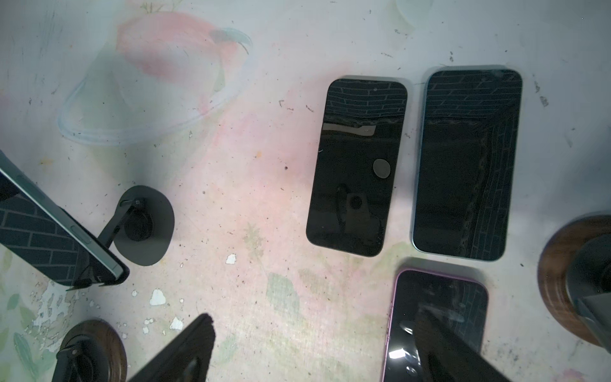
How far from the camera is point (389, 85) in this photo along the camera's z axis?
0.634 ft

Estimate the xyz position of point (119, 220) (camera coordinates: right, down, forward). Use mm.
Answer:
(-197, 19, 221)

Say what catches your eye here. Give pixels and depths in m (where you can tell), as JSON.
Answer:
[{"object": "pink phone", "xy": [458, 306], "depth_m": 0.178}, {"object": "wooden-based stand", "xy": [568, 281]}]

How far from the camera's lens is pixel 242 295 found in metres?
0.224

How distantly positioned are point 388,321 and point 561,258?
5.59 inches

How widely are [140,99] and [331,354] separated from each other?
33.8cm

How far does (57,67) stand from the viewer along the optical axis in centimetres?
28.2

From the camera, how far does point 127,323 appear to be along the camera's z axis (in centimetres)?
24.9

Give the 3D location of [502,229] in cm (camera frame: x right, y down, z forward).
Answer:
(15.6, 2.2, 17.5)

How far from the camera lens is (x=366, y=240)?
0.196m

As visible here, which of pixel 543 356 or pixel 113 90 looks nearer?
pixel 543 356

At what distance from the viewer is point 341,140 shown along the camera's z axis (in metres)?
0.203

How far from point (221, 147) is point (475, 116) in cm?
24.0

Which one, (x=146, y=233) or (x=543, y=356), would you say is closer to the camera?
(x=543, y=356)

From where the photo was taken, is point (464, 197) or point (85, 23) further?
point (85, 23)

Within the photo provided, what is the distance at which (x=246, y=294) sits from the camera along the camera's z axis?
0.223m

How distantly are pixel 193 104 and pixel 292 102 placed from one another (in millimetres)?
117

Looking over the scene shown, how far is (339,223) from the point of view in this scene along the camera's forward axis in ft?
0.662
